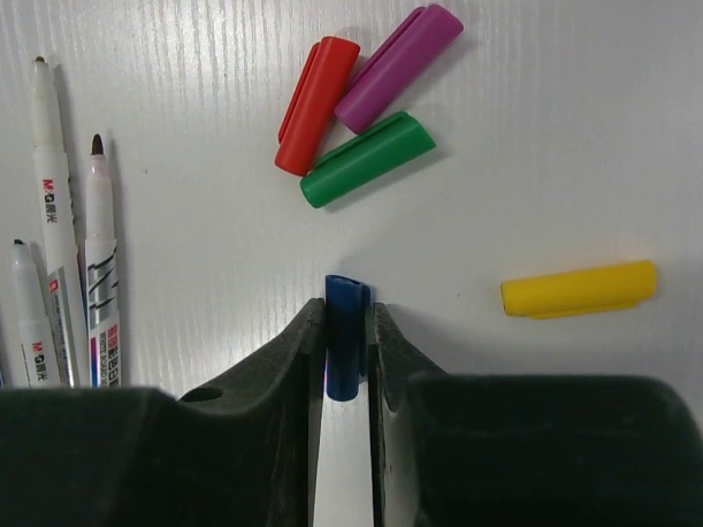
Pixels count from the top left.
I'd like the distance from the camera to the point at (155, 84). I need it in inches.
Estimated at 5.9 inches.

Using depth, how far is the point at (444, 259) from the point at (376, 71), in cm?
They're about 6.0 centimeters apart.

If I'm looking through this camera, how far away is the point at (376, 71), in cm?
12.8 centimeters, roughly.

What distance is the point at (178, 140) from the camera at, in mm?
Maybe 152 millimeters.

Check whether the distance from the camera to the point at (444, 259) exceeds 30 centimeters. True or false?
false

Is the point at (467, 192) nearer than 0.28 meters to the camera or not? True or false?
true

